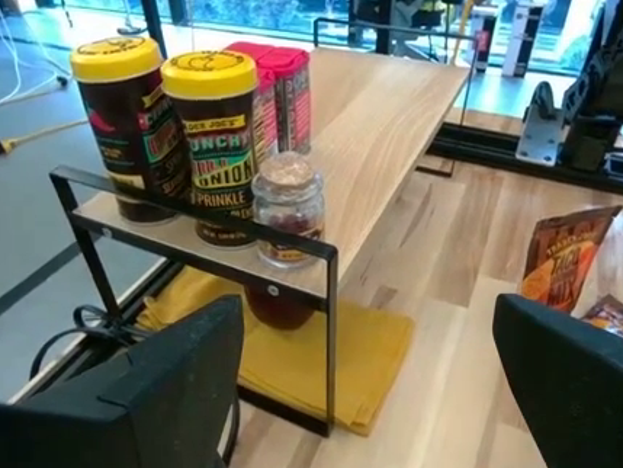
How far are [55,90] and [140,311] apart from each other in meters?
2.940

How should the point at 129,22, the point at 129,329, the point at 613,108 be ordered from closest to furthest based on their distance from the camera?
the point at 129,329 < the point at 613,108 < the point at 129,22

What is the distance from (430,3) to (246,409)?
2850mm

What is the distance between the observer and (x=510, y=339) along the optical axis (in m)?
0.097

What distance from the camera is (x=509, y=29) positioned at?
10.005 feet

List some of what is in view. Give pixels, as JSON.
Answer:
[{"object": "small glass jar", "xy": [288, 212]}]

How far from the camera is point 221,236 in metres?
0.292

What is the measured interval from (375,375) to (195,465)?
32.3 cm

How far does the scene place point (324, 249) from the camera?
246mm

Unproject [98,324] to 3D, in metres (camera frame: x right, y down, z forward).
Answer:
(-0.187, 0.080, 0.412)

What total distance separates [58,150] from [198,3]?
176.2 cm

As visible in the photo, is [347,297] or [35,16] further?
[35,16]

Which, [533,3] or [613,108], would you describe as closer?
[613,108]

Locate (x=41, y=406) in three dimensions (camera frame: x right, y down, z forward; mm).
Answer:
(-34, 22, 59)

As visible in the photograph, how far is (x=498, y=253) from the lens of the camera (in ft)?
1.678

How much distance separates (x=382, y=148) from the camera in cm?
39.5

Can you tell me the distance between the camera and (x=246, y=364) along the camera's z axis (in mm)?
396

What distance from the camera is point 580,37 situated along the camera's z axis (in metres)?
2.980
